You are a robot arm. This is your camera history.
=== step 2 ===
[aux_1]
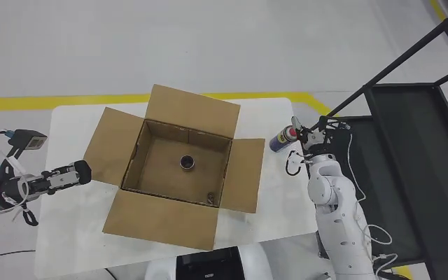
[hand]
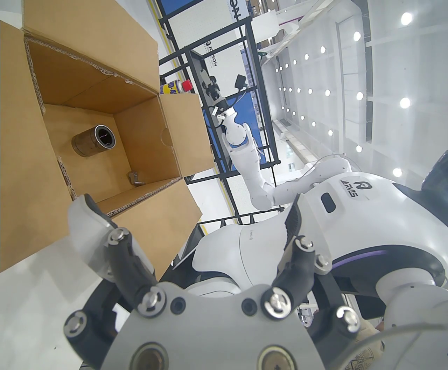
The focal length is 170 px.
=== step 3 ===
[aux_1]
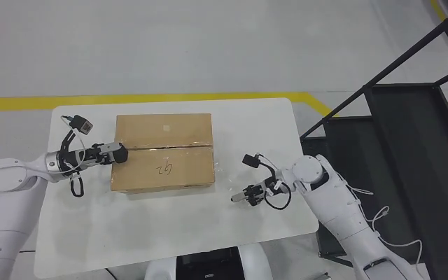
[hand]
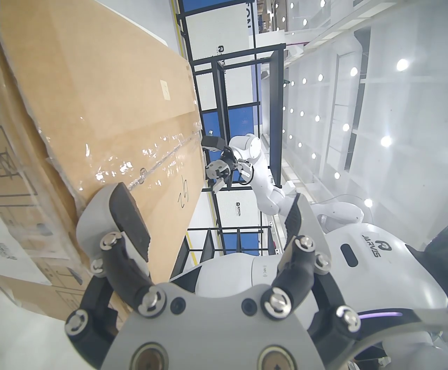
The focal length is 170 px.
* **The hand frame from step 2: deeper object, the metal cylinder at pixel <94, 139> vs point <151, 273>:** metal cylinder at pixel <94, 139>
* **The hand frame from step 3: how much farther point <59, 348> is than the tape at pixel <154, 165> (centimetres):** 3.0
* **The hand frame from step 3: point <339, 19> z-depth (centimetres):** 293.9
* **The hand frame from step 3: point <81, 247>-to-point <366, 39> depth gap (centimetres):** 290.0
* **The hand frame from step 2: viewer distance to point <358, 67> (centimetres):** 332.2
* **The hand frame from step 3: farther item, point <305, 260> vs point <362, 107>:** point <362, 107>
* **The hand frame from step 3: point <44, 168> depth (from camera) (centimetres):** 6.8
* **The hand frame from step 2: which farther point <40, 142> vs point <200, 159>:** point <200, 159>
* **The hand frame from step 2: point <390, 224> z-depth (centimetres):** 28.7
